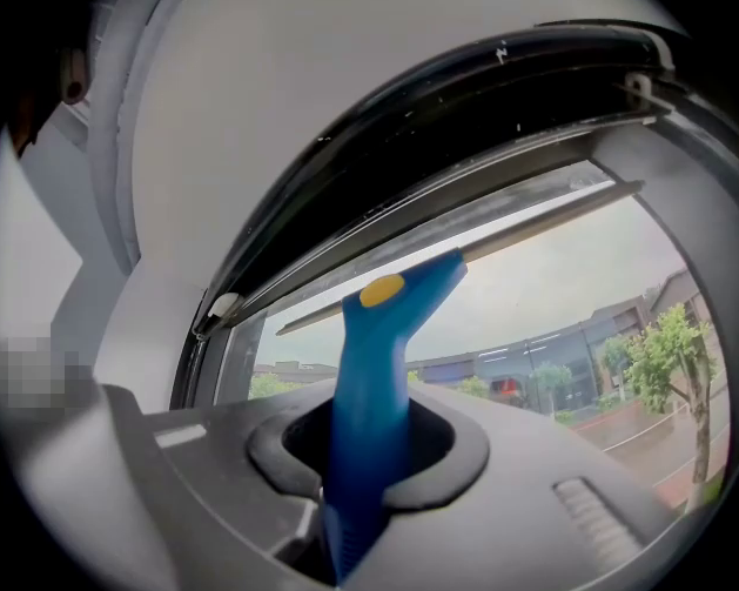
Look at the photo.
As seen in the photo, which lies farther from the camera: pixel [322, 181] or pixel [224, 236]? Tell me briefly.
My answer is pixel [224, 236].
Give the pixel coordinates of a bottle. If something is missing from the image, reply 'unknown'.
unknown
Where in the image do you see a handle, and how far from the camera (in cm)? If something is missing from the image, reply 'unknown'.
[367, 383], 7.1 centimeters
